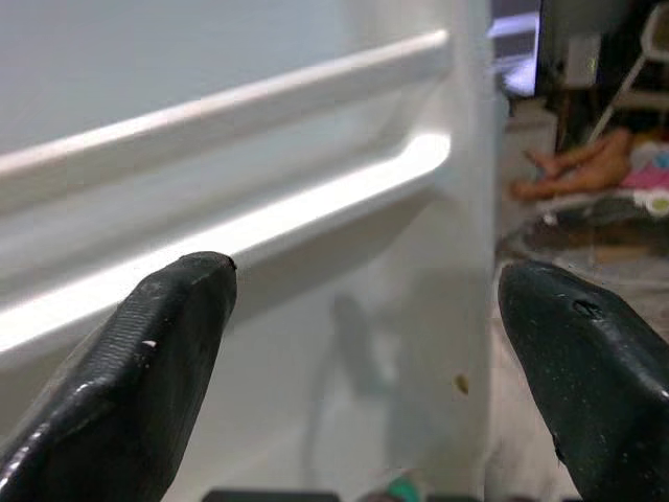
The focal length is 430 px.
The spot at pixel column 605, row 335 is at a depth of 67 millimeters.
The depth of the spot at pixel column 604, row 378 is 66 millimeters.
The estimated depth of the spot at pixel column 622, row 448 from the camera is 64 millimeters.
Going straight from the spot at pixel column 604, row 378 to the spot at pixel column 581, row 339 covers 7 millimeters.
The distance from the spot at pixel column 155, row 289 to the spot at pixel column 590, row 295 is 76 millimeters.
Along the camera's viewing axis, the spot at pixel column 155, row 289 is 71 millimeters out.
